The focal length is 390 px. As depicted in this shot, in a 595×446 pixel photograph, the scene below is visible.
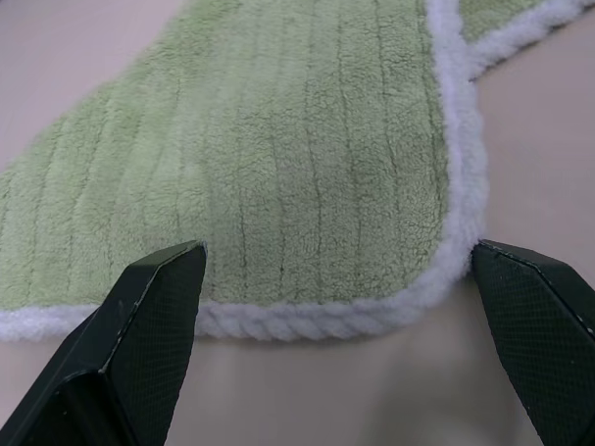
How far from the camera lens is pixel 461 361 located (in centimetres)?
8.9

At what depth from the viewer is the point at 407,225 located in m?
0.10

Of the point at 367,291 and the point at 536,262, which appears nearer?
the point at 536,262

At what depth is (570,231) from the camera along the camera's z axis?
0.293ft

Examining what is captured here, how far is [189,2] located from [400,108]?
0.12 meters

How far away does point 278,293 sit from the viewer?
106mm

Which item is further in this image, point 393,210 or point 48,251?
point 48,251

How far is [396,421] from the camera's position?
90 millimetres

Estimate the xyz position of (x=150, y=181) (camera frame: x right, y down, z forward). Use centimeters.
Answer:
(-4.9, -1.4, 13.1)

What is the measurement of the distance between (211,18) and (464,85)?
0.362ft

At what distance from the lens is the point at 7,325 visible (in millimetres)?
132

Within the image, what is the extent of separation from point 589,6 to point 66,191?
0.17 metres

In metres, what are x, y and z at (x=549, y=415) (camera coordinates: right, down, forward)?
(0.045, 0.034, 0.068)

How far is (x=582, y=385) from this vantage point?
60mm

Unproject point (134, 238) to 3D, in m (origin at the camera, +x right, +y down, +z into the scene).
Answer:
(-0.051, 0.005, 0.122)

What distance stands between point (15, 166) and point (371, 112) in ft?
0.47

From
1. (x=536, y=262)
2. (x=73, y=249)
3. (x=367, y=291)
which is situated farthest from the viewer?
(x=73, y=249)

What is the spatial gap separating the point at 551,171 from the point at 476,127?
2.1 cm

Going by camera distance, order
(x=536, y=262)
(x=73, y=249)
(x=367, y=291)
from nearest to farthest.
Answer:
(x=536, y=262) → (x=367, y=291) → (x=73, y=249)

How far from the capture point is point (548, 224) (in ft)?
0.30

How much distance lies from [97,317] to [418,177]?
3.08 inches

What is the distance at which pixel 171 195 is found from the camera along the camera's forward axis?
125 millimetres

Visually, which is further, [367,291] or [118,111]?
[118,111]
